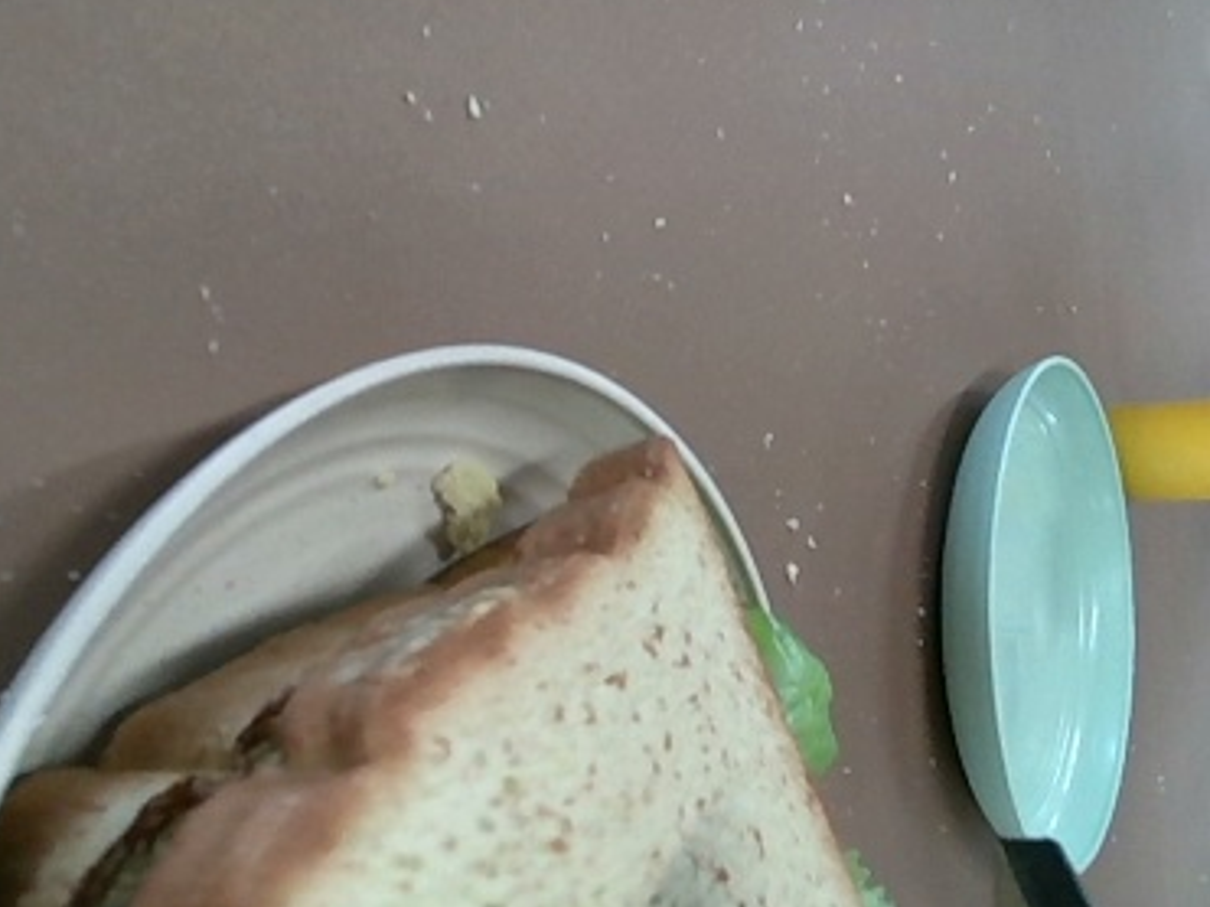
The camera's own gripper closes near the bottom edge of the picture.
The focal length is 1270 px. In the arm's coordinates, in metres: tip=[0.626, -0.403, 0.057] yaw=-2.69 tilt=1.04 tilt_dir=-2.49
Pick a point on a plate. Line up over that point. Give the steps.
Plate: at (308, 517)
Going straight down, the gripper lands at: (626, 864)
Offset right in the image ≈ -0.003 m
Offset up in the image ≈ 0.046 m
Image right, in the arm's axes = (cos(yaw), sin(yaw)) = (cos(-2.69), sin(-2.69)) = (-0.900, -0.436)
Image up, in the arm's axes = (-sin(yaw), cos(yaw)) = (0.436, -0.900)
Move = offset right * image right + offset up * image up = -0.003 * (-0.900, -0.436) + 0.046 * (0.436, -0.900) = (0.023, -0.040) m
New position = tip + move = (0.626, -0.403) + (0.023, -0.040) = (0.649, -0.443) m
Length of the move = sqrt(0.023^2 + (-0.040)^2) = 0.046 m
Lined up already (within 0.02 m)? 0.046 >= 0.02, so no
